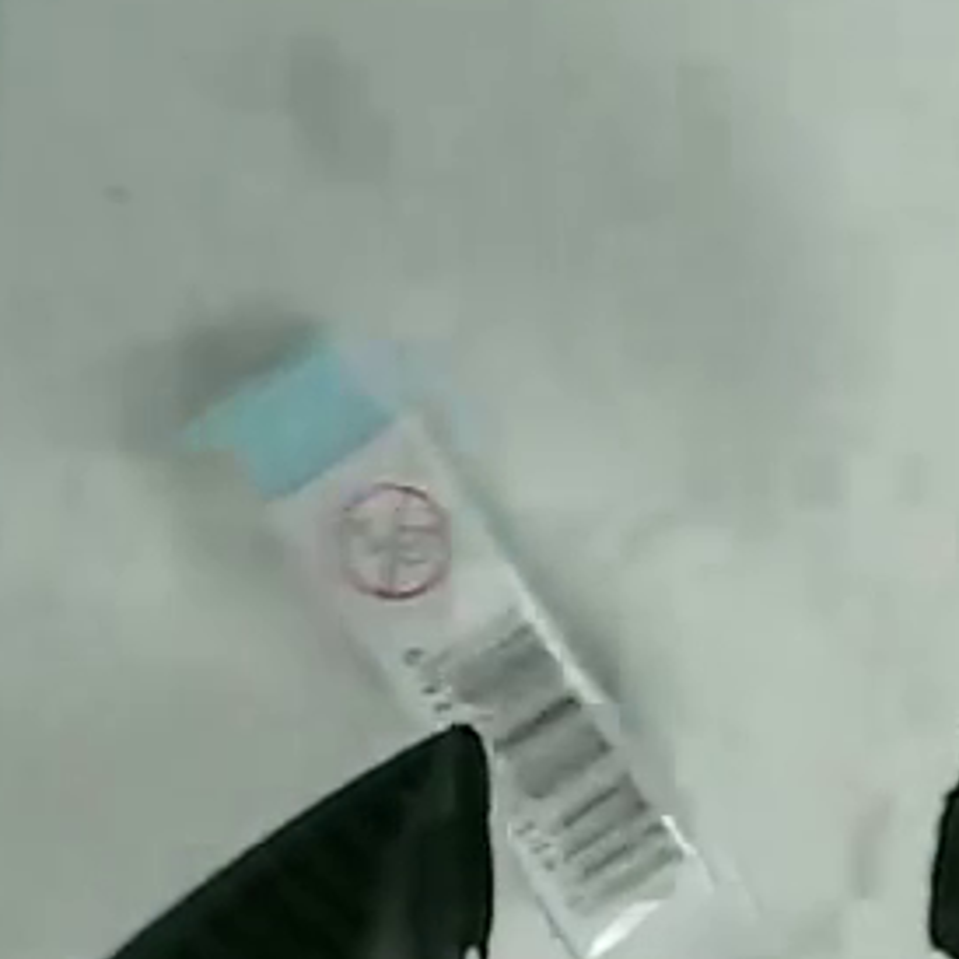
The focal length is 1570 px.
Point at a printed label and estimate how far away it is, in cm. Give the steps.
Pixel: (453, 652)
Edges: (339, 463), (643, 916)
Apparent span = sqrt((643 - 339)^2 + (916 - 463)^2) = 546 px
Actual span ≈ 5.8 cm
Distance = focal length * actual span / apparent span = 1570 * 5.8 / 546 = 16.7 cm
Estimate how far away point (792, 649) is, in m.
0.172
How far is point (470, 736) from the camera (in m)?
0.128
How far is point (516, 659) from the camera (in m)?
0.160
